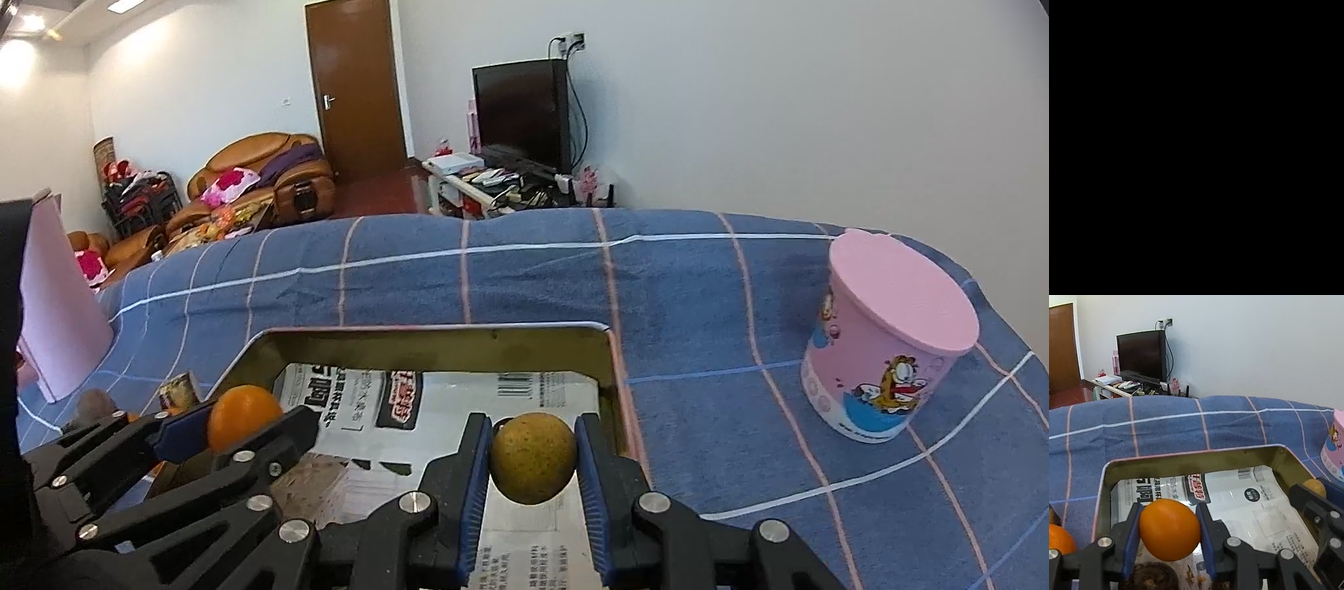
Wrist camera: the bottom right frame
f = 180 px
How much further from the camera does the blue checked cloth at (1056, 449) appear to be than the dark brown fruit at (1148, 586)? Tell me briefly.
Estimated 9.9 centimetres.

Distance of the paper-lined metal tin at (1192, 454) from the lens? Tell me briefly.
Approximately 17.6 centimetres.

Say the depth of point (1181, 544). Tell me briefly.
Roughly 8.5 centimetres from the viewpoint.

